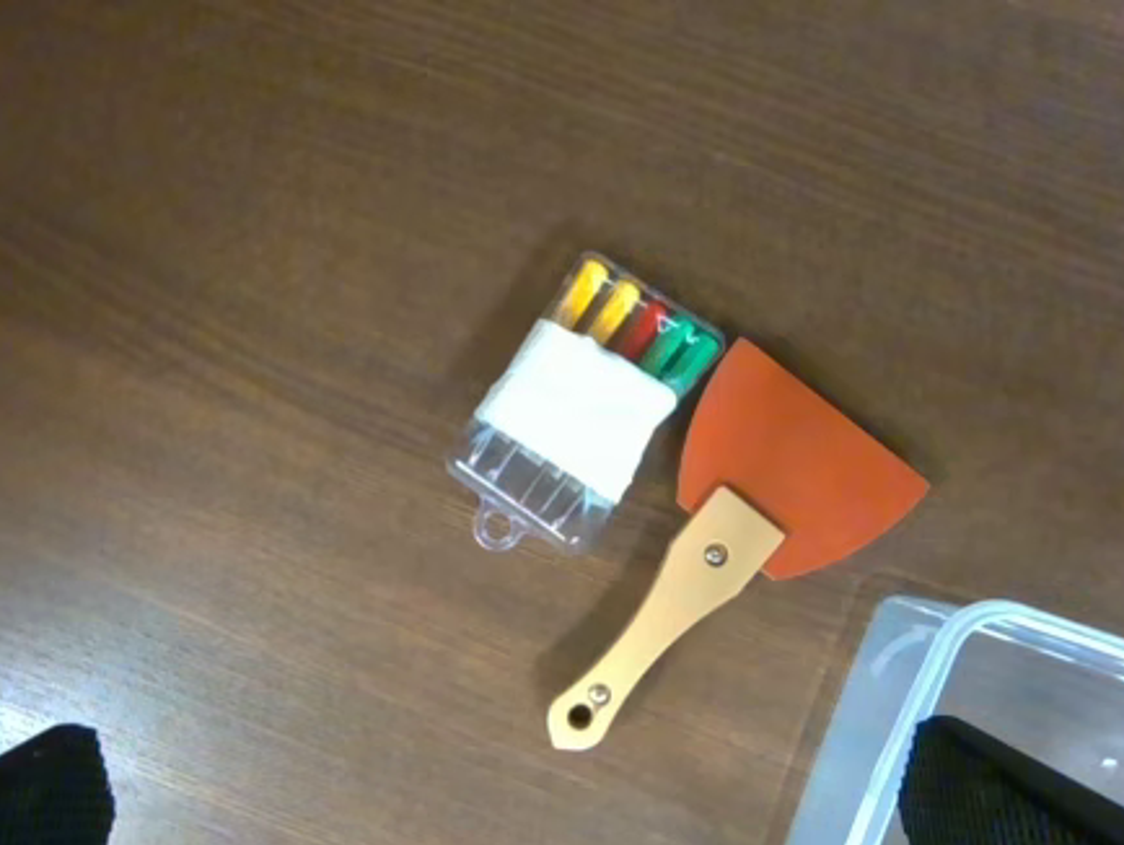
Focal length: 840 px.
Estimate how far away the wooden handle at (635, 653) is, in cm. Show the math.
Actual span ≈ 12.9 cm
Opposite edges: (558, 748), (753, 509)
Apparent span = √((753 - 558)² + (748 - 509)²) = 308 px
Distance from the camera = focal length · actual span / apparent span = 840 · 12.9 / 308 = 35.2 cm
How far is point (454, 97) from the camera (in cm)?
37.9
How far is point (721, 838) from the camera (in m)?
0.361
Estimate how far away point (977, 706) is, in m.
0.350
